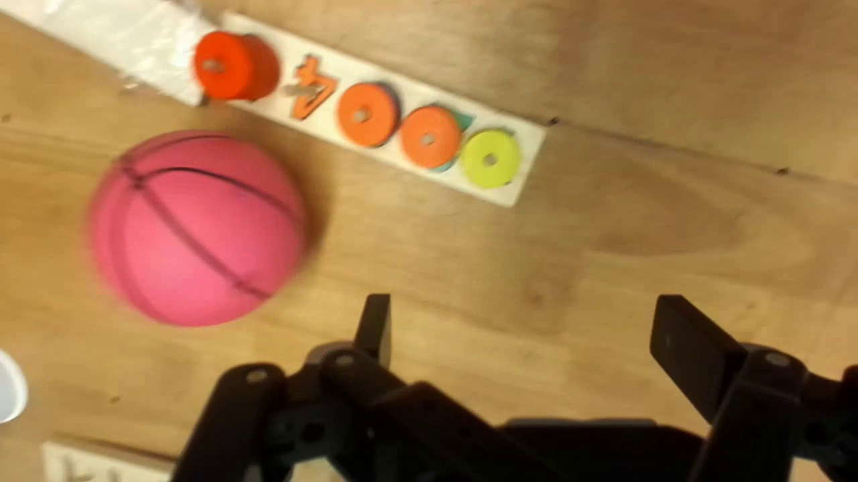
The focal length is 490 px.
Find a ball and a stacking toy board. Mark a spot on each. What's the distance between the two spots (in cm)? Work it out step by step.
Ball: at (198, 219), depth ≈ 27.3 cm
Stacking toy board: at (367, 109), depth ≈ 29.4 cm
Offset in the image plane ≈ 11.4 cm
Depth offset = 29.4 − 27.3 = 2.1 cm
Straight-line distance = √(offset in the image plane² + depth offset²) = √(11.4² + 2.1²) = 11.6 cm
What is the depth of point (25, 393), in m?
0.451
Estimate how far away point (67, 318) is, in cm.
41.9
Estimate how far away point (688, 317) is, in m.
0.141
